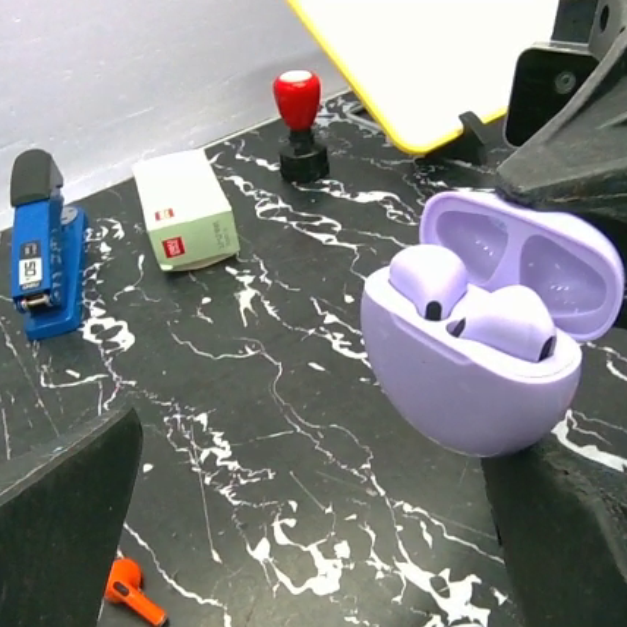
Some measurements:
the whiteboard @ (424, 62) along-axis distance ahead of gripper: 15.5 in
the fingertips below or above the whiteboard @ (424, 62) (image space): below
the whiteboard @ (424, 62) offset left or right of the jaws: right 3.4 in
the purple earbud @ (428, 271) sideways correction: right 1.0 in
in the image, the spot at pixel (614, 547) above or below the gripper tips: below
